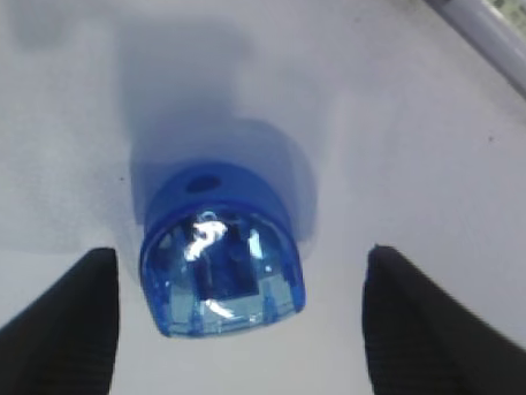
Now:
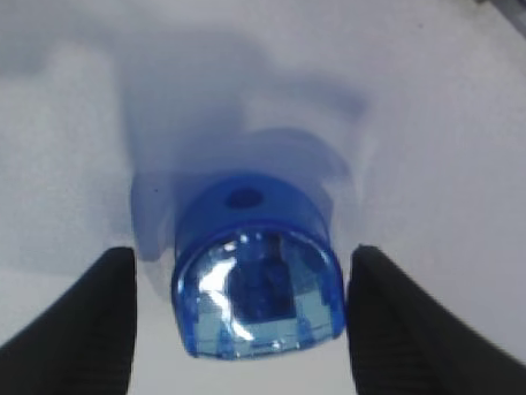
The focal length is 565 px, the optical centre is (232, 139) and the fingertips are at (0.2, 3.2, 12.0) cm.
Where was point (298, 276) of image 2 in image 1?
[259, 255]
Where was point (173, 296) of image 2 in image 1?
[141, 279]
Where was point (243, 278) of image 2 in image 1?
[207, 258]
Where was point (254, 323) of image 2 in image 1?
[222, 301]
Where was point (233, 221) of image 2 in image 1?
[192, 202]
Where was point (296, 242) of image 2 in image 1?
[254, 222]
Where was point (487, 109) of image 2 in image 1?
[427, 98]
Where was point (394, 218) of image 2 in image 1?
[357, 211]
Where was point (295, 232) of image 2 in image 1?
[252, 212]
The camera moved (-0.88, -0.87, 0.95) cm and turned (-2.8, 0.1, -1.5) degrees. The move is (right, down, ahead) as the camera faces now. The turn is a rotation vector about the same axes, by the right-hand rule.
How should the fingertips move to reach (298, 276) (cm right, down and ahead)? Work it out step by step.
Same point in image 1: (259, 255)
Lens distortion: small
With the camera's turn undone = (259, 255) rotated by (2.8, -0.1, 1.5) degrees = (255, 227)
Parallax in y = 227 - 276 = -49 px
Pixels from centre = 227 - 139 = 88 px
Depth = (focal length * move down - pixels from centre * move ahead) / parallax = (565 * (-0.87) - 88 * 0.95) / (-49) = (-491.55 - 83.6) / (-49) = -575.15 / (-49) = 11.7 cm
Right of the camera = (x - centre x) * depth / focal length = (298 - 232) * 11.7 / 565 = 1.4 cm
Down from the camera = (y - centre y) * depth / focal length = (276 - 139) * 11.7 / 565 = 2.8 cm
From the fingertips = (right, down, depth) - fingertips = (1.4, 2.8, 11.7) - (0.2, 3.2, 12.0) = (1.2, -0.4, -0.3) cm
Between the fingers? yes
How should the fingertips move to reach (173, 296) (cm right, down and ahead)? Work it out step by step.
Same point in image 1: (141, 279)
Lens distortion: small
With the camera's turn undone = (141, 279) rotated by (2.8, -0.1, 1.5) degrees = (138, 248)
Parallax in y = 248 - 296 = -48 px
Pixels from centre = 248 - 139 = 109 px
Depth = (focal length * move down - pixels from centre * move ahead) / parallax = (565 * (-0.87) - 109 * 0.95) / (-48) = (-491.55 - 103.55) / (-48) = -595.1 / (-48) = 12.4 cm
Right of the camera = (x - centre x) * depth / focal length = (173 - 232) * 12.4 / 565 = -1.3 cm
Down from the camera = (y - centre y) * depth / focal length = (296 - 139) * 12.4 / 565 = 3.4 cm
From the fingertips = (right, down, depth) - fingertips = (-1.3, 3.4, 12.4) - (0.2, 3.2, 12.0) = (-1.5, 0.2, 0.4) cm
Between the fingers? yes
